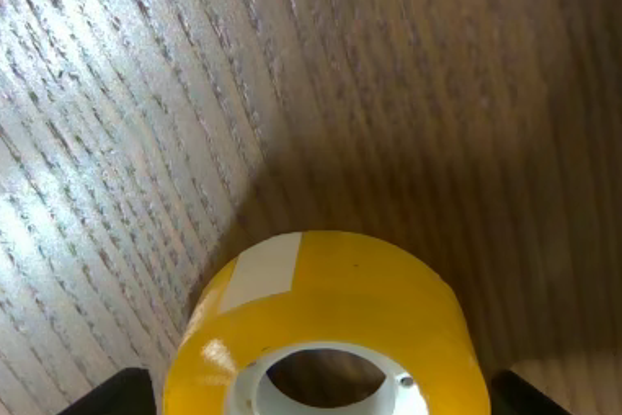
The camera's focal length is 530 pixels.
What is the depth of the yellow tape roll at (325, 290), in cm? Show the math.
Physical size: about 4.7 cm
Edge pixels: (172, 366), (477, 366)
Size in the image = 477 - 172 = 305 px
Distance = focal length * physical size / size in the image = 530 * 4.7 / 305 = 8.2 cm
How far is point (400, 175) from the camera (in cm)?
8.9
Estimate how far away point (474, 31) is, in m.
0.079
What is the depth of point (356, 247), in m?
0.090
